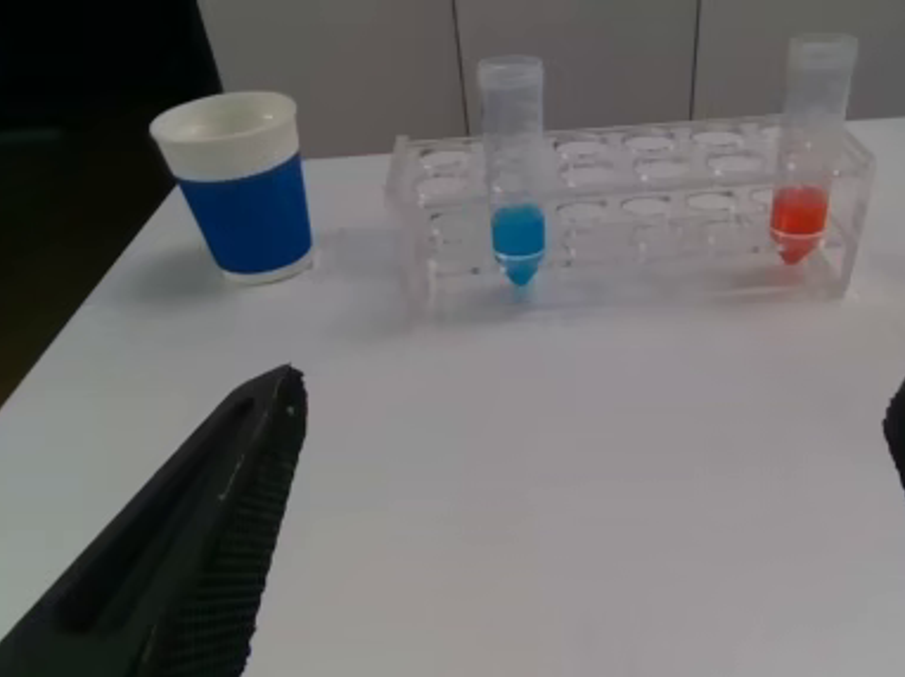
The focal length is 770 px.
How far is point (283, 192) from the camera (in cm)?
43.0
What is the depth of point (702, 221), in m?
0.395
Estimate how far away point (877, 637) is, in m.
0.252
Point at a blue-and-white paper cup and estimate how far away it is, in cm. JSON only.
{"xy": [230, 140], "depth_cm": 39.3}
